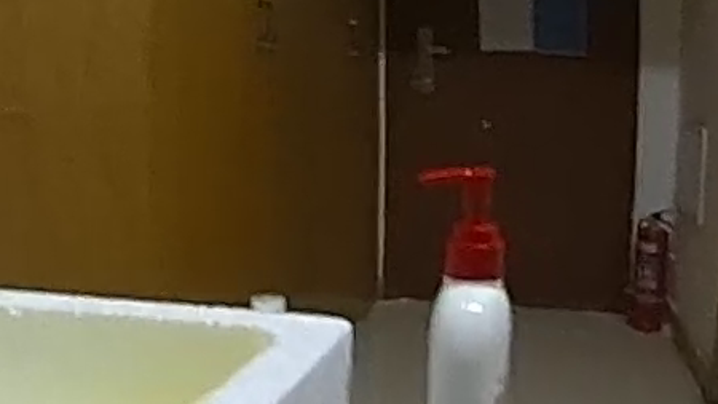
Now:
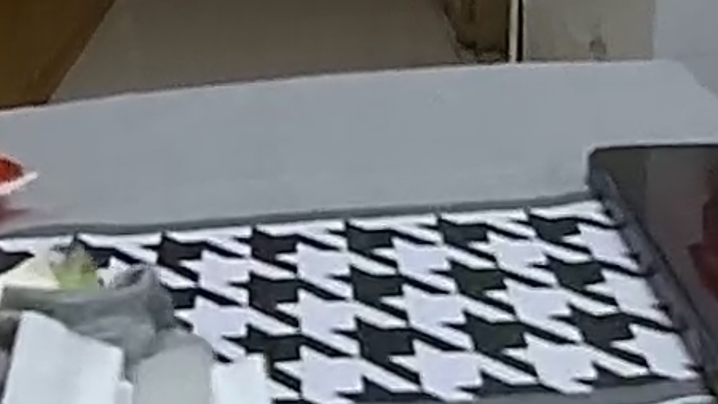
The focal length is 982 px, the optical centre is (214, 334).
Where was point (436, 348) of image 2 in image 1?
out of view
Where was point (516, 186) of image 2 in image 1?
out of view
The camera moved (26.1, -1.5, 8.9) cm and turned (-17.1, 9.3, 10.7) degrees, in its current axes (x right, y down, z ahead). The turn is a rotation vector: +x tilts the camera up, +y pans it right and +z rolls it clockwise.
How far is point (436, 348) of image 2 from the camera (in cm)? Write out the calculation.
Match in image 1: out of view, so can't triangulate
Depth by eye: about 30.2 cm
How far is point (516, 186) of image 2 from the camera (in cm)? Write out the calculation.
Match in image 1: out of view, so can't triangulate
Depth by eye: about 38.8 cm
